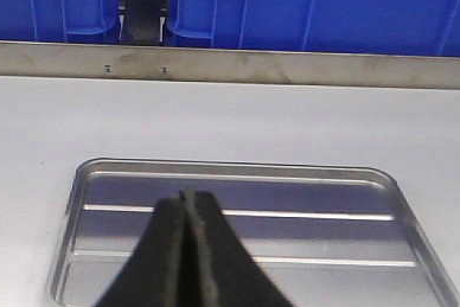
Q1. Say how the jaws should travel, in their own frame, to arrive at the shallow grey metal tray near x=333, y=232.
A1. Right 10.1 cm, down 16.2 cm, forward 23.4 cm

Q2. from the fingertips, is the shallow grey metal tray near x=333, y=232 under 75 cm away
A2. Yes

